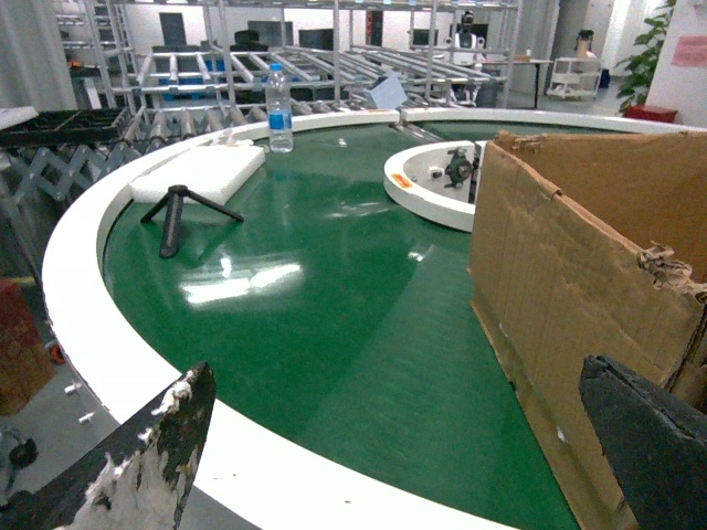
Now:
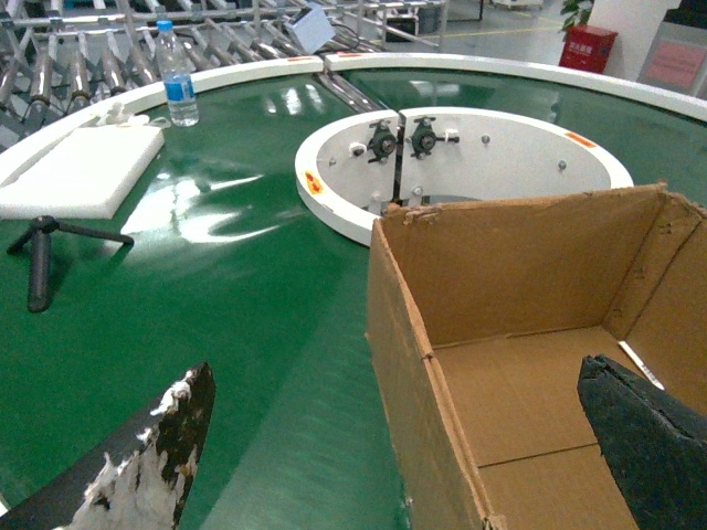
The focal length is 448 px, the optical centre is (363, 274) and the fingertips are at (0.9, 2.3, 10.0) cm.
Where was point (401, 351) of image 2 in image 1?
[521, 227]
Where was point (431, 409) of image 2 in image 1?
[565, 230]
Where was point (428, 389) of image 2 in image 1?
[561, 213]
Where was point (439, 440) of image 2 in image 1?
[577, 247]
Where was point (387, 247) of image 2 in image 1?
[503, 152]
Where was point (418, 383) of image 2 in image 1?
[545, 228]
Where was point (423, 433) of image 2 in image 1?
[552, 268]
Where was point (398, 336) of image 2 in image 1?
[516, 218]
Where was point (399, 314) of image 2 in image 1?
[518, 196]
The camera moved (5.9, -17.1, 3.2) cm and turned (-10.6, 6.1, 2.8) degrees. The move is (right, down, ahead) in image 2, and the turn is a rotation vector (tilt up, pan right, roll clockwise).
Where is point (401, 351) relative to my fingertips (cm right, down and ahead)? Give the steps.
Match in image 1: (521, 227)
Lens distortion: small
With the camera's turn undone = (521, 227) rotated by (10.6, -6.1, -2.8) degrees = (469, 137)
Shift in y = 137 − 351 = -214 px
Pixels from centre = 137 − 274 = -137 px
Depth = (focal length × move down − pixels from centre × move ahead) ÷ shift = (448 × (-17.1) − (-137) × 3.2) ÷ (-214) = (-7660.8 − (-438.4)) ÷ (-214) = -7222.4 ÷ (-214) = 33.7 cm
Right of the camera = (x − centre x) × depth ÷ focal length = (401 − 363) × 33.7 ÷ 448 = 2.9 cm
Down from the camera = (y − centre y) × depth ÷ focal length = (351 − 274) × 33.7 ÷ 448 = 5.8 cm
Offset = (right, down, depth) − fingertips = (2.9, 5.8, 33.7) − (0.9, 2.3, 10.0) = (2.0, 3.5, 23.7) cm
Is that point where the fingertips would close? no
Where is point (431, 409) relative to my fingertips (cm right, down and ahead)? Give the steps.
Match in image 1: (565, 230)
Lens distortion: small
With the camera's turn undone = (565, 230) rotated by (10.6, -6.1, -2.8) degrees = (512, 139)
Shift in y = 139 − 409 = -270 px
Pixels from centre = 139 − 274 = -135 px
Depth = (focal length × move down − pixels from centre × move ahead) ÷ shift = (448 × (-17.1) − (-135) × 3.2) ÷ (-270) = (-7660.8 − (-432)) ÷ (-270) = -7228.8 ÷ (-270) = 26.8 cm
Right of the camera = (x − centre x) × depth ÷ focal length = (431 − 363) × 26.8 ÷ 448 = 4.1 cm
Down from the camera = (y − centre y) × depth ÷ focal length = (409 − 274) × 26.8 ÷ 448 = 8.1 cm
Offset = (right, down, depth) − fingertips = (4.1, 8.1, 26.8) − (0.9, 2.3, 10.0) = (3.2, 5.8, 16.8) cm
Is that point where the fingertips would close? no
